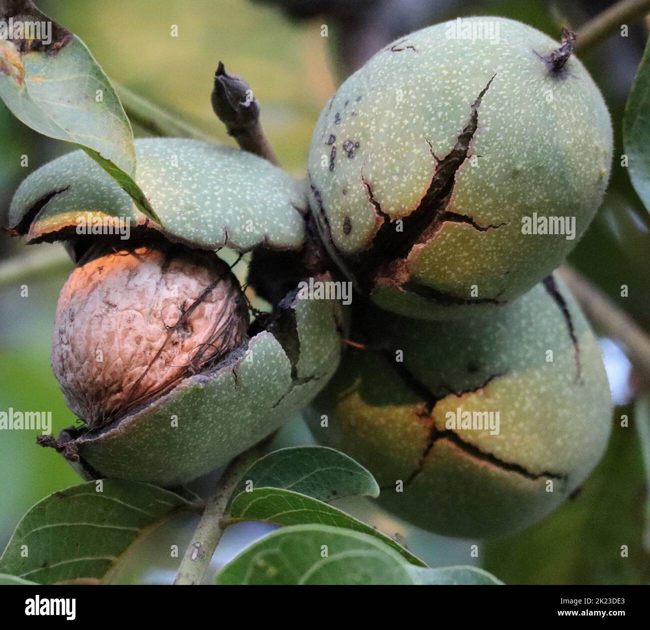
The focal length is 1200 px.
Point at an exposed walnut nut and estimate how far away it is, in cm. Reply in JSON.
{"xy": [141, 325], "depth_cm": 18.5}
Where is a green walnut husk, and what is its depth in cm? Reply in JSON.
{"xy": [172, 258], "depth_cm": 19.2}
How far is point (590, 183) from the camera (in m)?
0.194
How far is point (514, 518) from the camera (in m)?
0.237
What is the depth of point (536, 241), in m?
0.193
